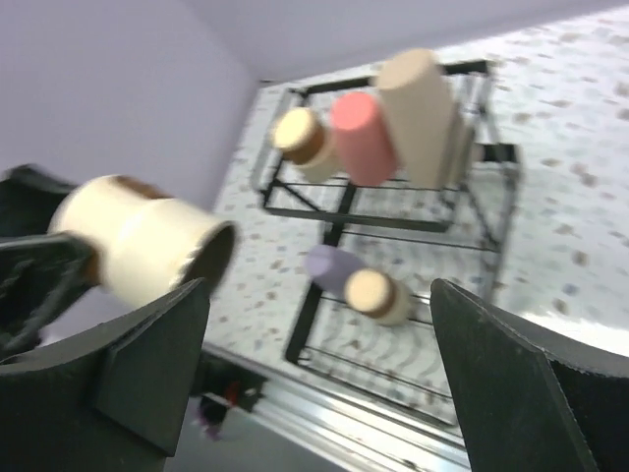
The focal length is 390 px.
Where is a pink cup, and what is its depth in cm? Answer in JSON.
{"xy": [364, 147], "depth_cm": 42.8}
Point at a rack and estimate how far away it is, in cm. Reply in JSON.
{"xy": [337, 339], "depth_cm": 67.1}
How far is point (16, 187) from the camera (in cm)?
28.2
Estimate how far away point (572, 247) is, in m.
0.53
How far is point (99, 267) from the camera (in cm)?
21.3
